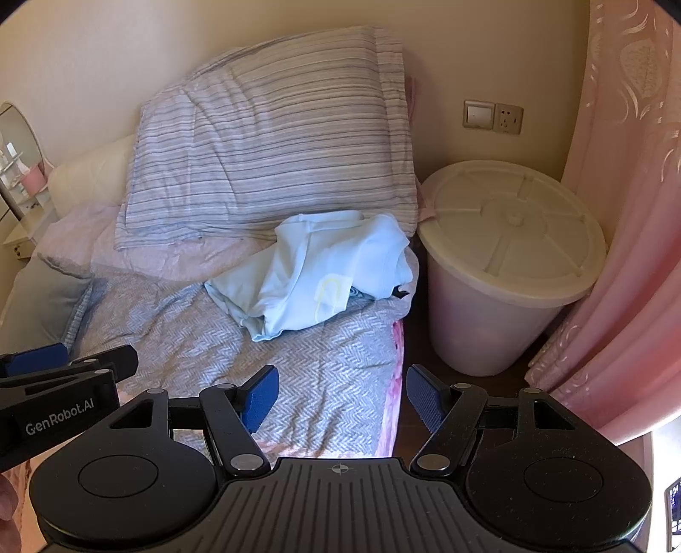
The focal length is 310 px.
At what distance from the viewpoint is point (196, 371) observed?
0.504 metres

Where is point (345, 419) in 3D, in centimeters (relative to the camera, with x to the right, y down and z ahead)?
(1.7, 16.8, 42.3)

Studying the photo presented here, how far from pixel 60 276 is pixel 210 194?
1.473ft

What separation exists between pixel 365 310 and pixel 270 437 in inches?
9.52

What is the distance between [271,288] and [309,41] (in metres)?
0.497

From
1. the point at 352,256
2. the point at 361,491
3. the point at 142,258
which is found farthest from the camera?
the point at 142,258

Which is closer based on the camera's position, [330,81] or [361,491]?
[361,491]

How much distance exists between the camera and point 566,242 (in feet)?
1.781

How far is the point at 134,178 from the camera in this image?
0.608 metres

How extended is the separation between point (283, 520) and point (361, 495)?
0.049ft

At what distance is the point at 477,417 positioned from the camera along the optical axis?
0.241 ft

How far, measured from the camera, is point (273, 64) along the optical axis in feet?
1.653

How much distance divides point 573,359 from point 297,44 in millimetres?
890

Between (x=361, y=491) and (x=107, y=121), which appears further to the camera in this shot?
(x=107, y=121)

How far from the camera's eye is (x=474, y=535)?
37 mm

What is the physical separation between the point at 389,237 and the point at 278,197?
0.240 metres

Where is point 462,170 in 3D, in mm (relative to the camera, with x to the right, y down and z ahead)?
(328, -324, 711)

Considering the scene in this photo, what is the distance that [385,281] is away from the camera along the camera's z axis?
0.502m

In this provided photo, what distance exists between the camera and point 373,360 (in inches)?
19.25

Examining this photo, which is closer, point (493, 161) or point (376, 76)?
point (376, 76)

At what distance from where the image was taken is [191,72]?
585 mm

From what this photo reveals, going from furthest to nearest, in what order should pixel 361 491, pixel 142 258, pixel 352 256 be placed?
pixel 142 258, pixel 352 256, pixel 361 491

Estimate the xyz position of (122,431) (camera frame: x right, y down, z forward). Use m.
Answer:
(-0.051, 0.033, 0.060)
